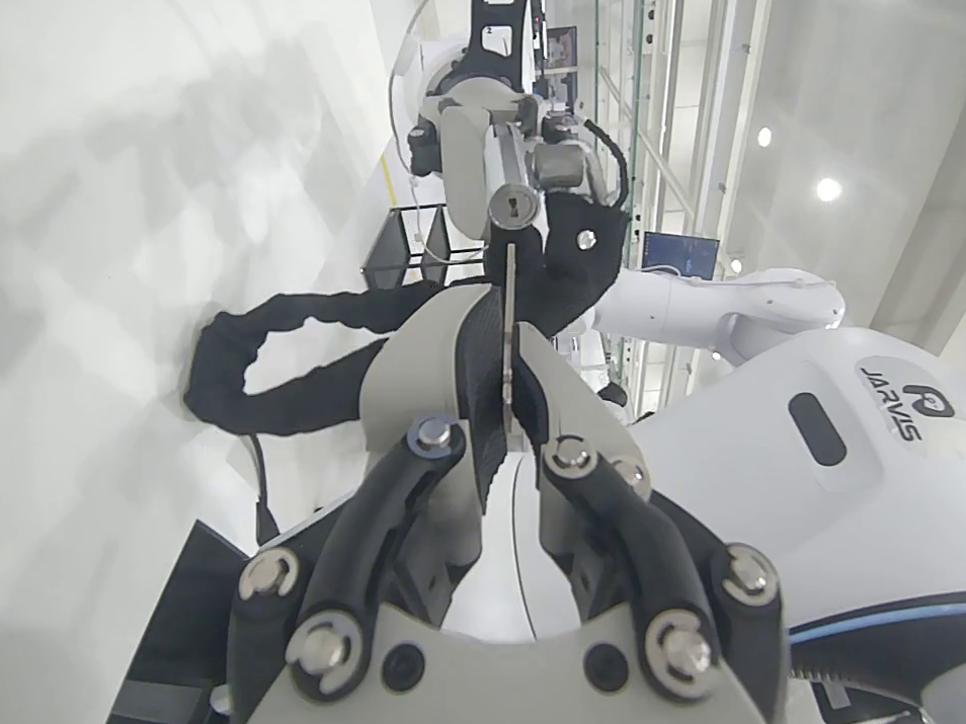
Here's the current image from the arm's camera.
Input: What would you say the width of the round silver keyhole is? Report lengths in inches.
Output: Around 0.7 inches
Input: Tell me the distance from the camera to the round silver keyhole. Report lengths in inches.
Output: Around 6.5 inches
